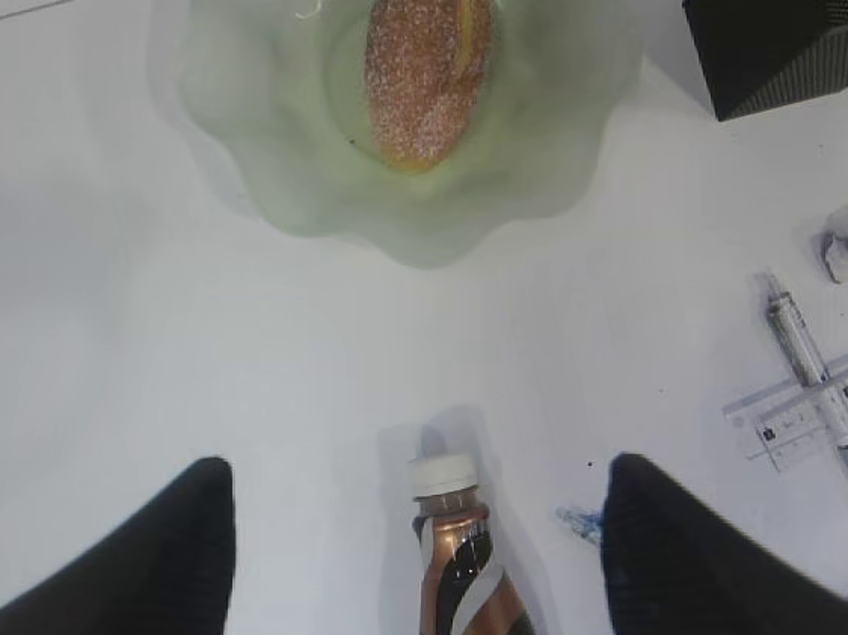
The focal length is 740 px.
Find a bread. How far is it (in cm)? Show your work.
Position in the image: (429, 32)
Edge pixels: (365, 73), (485, 73)
Apparent size = 485 - 365 = 120 px
True size ≈ 5.7 cm
Depth = focal length × true size / apparent size = 740 × 5.7 / 120 = 35.1 cm
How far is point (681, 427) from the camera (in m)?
0.393
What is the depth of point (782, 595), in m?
0.079
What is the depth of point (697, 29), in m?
0.407
